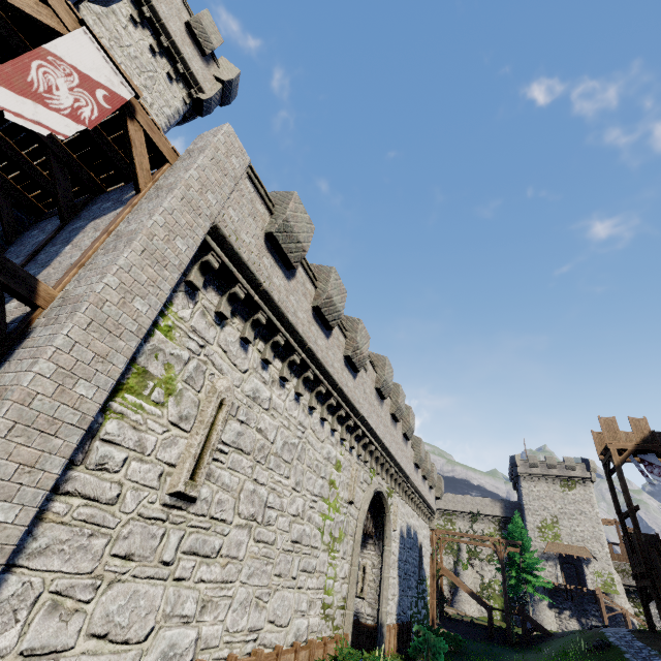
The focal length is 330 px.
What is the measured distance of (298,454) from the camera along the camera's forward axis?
1031cm

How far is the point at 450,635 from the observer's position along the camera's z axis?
2117 centimetres

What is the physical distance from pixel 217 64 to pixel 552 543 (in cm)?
6678

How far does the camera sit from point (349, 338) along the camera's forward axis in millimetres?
13398

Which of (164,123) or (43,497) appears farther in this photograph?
(164,123)

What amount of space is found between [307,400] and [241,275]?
198 inches

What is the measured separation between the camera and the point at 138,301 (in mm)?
5324

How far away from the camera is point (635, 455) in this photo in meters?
25.4

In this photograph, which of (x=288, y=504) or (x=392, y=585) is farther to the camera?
(x=392, y=585)

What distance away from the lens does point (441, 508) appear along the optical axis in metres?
58.4

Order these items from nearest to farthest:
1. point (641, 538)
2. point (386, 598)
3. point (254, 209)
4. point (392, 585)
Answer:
point (254, 209)
point (386, 598)
point (392, 585)
point (641, 538)

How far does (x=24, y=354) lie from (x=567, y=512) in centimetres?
6630

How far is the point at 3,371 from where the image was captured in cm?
429

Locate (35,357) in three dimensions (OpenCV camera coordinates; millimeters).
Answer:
(-3712, 345, 4160)

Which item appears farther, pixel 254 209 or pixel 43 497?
pixel 254 209

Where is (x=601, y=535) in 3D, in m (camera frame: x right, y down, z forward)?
(38.55, 29.15, 47.00)

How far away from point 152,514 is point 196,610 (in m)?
2.37

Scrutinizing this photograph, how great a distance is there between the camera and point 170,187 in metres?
6.38

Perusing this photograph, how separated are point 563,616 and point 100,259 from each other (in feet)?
213

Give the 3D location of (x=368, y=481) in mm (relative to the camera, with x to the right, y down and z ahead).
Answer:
(1792, 7193, 15711)

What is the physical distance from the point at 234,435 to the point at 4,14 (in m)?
9.13

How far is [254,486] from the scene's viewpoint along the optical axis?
8.26m

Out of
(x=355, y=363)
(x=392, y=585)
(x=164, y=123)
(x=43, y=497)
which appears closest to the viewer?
(x=43, y=497)
